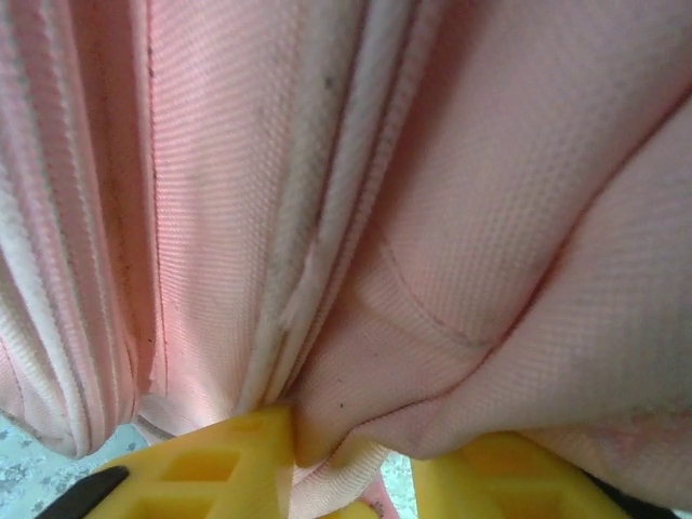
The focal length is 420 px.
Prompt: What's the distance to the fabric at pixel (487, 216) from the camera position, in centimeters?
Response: Somewhere near 5.0 centimeters.

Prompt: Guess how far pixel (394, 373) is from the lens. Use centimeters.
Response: That's 7.0 centimeters.

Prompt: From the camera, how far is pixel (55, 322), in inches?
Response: 3.2 inches.

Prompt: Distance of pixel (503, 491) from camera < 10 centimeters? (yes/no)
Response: yes

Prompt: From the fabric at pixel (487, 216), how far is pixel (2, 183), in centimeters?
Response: 7.1 centimeters or so.

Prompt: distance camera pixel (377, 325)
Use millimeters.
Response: It's 71 millimeters away.

